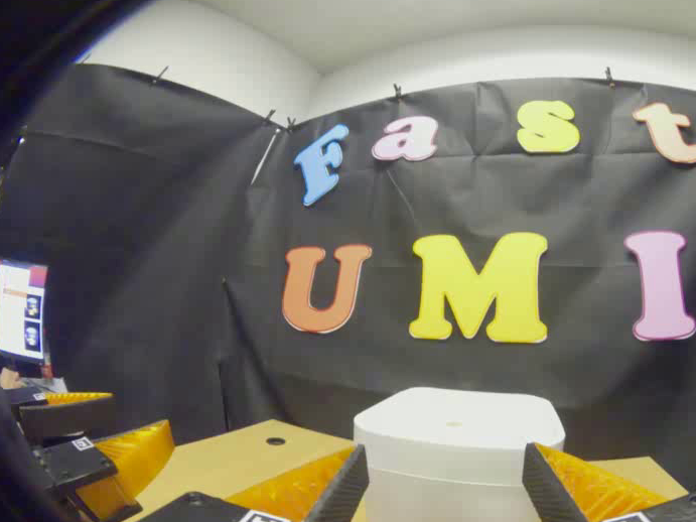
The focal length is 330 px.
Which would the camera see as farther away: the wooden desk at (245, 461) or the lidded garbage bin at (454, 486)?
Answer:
the wooden desk
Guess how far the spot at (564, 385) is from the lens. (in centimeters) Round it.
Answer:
around 54 centimeters
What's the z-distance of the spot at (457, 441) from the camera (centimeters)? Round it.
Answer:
around 21 centimeters
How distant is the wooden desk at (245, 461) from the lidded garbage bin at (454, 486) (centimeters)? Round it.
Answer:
around 63 centimeters
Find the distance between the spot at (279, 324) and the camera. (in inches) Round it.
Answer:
around 39 inches
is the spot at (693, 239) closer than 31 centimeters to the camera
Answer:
no
